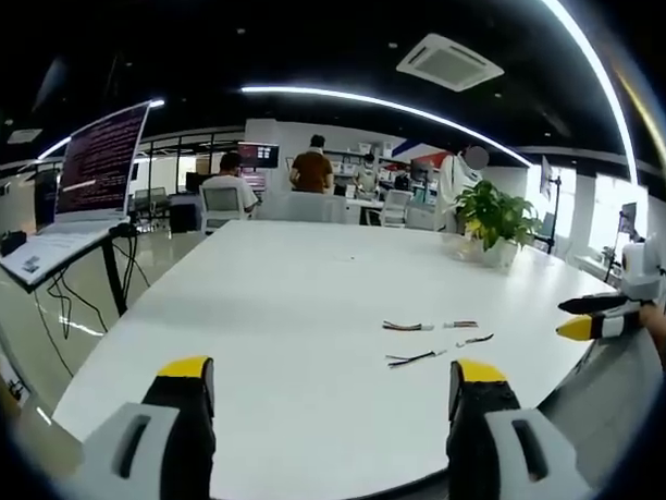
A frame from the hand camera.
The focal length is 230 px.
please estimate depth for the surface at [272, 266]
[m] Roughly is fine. 0.57 m.
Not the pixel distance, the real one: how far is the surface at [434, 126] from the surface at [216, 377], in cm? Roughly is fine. 625 cm.
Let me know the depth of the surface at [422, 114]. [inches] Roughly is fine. 153 in.
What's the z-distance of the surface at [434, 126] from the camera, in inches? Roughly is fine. 189 in.
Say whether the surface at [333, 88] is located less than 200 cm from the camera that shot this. No.
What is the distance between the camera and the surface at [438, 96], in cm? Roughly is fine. 307 cm.
